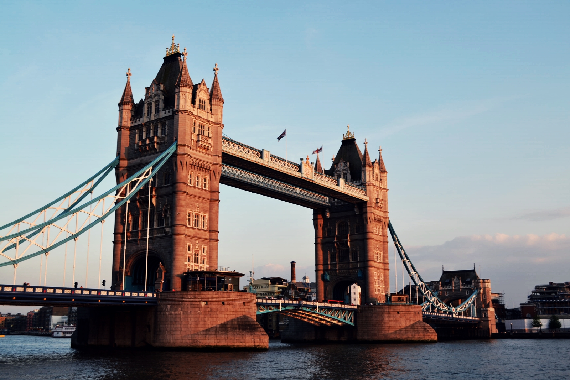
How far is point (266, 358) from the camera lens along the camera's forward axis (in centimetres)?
6175

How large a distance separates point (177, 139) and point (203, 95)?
8184 mm

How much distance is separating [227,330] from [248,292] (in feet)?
23.5

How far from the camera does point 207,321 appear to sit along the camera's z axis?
6588cm

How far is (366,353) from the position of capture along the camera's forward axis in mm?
72062

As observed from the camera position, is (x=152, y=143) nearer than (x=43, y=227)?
No

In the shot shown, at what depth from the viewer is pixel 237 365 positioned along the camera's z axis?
170ft

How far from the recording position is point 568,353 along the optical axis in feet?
262

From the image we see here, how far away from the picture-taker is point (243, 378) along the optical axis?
44531 mm

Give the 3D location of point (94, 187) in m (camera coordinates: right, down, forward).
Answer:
(-23.07, -0.30, 73.06)

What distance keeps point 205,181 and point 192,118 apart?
8.18m

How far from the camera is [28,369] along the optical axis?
5266cm

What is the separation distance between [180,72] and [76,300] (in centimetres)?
3267

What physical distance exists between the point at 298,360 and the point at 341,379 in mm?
17449

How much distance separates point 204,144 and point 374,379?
1594 inches

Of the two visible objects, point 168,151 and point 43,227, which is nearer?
point 43,227

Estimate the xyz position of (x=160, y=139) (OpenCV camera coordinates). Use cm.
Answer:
(-1570, -640, 7638)

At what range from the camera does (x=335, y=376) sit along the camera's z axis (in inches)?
1914

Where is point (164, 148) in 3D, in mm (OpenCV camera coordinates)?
(-15120, -5226, 75750)

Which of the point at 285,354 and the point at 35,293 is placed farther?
the point at 285,354

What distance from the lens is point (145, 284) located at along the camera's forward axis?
7606 centimetres
